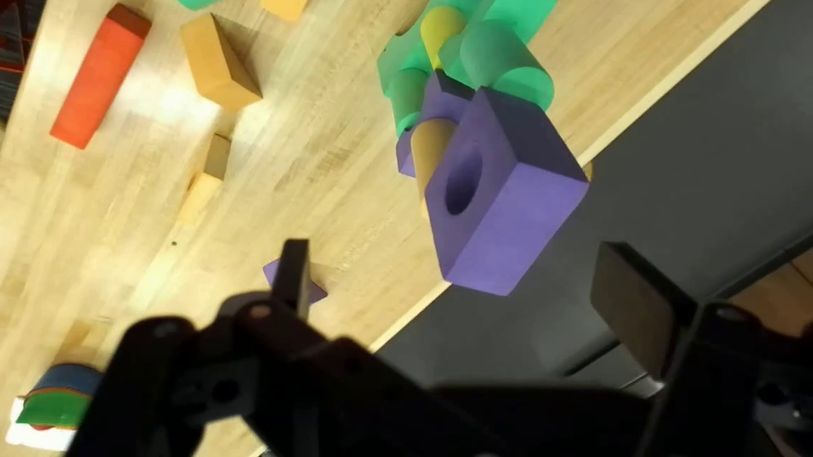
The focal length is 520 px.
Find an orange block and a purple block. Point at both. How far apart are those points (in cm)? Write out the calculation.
Orange block: at (119, 40), depth ≈ 48.0 cm
Purple block: at (508, 185), depth ≈ 22.4 cm
Difference in the image plane ≈ 31.7 cm
Depth difference = 48.0 - 22.4 = 25.6 cm
Straight-line distance = √(difference in the image plane² + depth difference²) = √(31.7² + 25.6²) = 40.7 cm
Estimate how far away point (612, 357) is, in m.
2.81
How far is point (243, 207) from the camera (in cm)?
65.6
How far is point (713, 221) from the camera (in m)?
2.21
